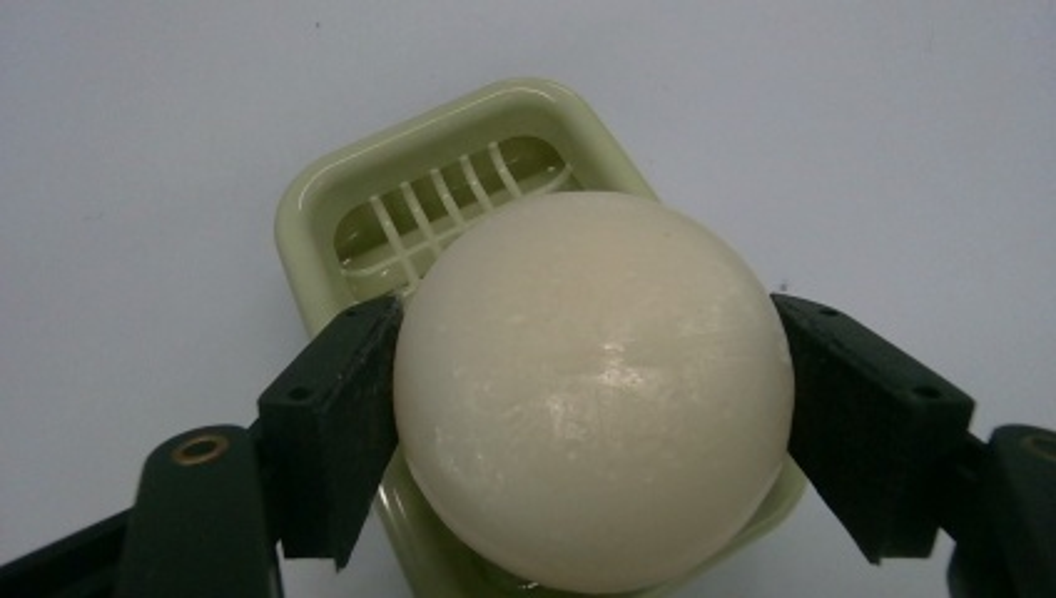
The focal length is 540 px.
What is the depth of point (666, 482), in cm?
6.9
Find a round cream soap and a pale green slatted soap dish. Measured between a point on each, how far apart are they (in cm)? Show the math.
Round cream soap: pixel (596, 365), depth ≈ 7.2 cm
Pale green slatted soap dish: pixel (394, 193), depth ≈ 14.3 cm
Offset in the image plane ≈ 5.8 cm
Depth offset = 14.3 - 7.2 = 7.1 cm
Straight-line distance = sqrt(offset in the image plane^2 + depth offset^2) = sqrt(5.8^2 + 7.1^2) = 9.2 cm
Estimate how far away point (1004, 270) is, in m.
0.152
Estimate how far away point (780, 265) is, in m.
0.155
